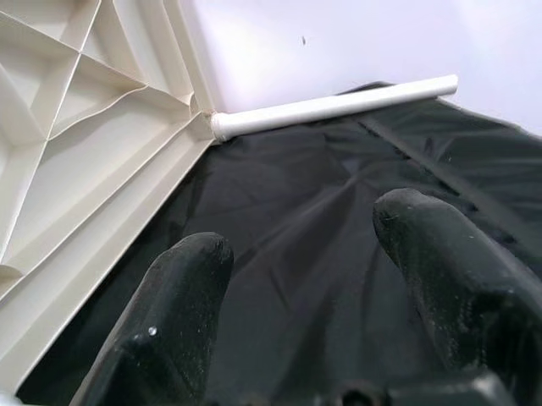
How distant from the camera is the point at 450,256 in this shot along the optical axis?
0.214 feet

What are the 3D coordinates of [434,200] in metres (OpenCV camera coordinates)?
(0.040, 0.000, 0.084)

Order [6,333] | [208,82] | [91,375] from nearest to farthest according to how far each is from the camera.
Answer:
[91,375] → [6,333] → [208,82]

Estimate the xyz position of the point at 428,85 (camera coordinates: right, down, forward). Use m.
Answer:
(0.262, -0.190, 0.572)

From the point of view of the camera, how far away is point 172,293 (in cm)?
6.8

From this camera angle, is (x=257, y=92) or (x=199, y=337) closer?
(x=199, y=337)

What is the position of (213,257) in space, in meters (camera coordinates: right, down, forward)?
(-0.015, 0.015, 0.089)

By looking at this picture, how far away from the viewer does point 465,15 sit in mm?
532

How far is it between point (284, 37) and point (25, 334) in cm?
50.2

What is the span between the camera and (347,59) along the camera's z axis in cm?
55.9

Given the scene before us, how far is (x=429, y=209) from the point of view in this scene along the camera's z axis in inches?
3.14

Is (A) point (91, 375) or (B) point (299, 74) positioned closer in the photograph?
(A) point (91, 375)

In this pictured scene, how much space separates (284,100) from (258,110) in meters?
0.061

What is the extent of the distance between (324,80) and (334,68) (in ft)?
0.083

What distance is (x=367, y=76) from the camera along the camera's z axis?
0.567 m

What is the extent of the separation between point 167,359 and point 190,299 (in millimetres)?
13

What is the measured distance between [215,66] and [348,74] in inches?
8.70

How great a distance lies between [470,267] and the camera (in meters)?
0.061

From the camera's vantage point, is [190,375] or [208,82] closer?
[190,375]

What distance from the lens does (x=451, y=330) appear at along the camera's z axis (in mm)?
65

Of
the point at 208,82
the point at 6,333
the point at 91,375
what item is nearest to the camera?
the point at 91,375

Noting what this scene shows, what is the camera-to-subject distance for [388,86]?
0.570m

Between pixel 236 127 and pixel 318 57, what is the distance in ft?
0.600
